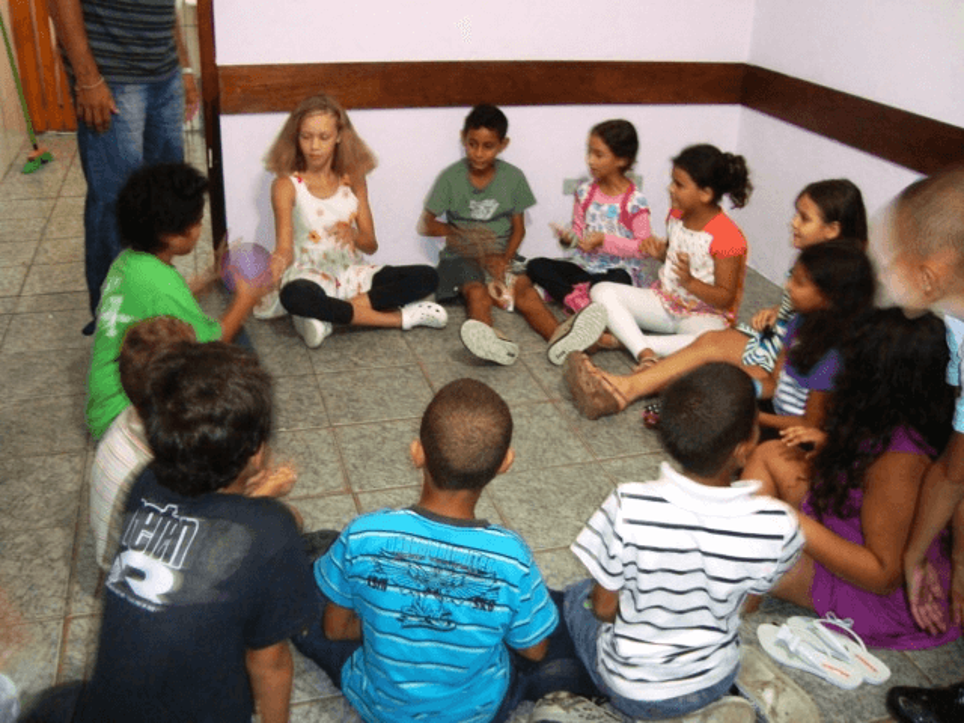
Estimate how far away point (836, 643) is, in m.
1.912
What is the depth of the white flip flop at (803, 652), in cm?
188.0
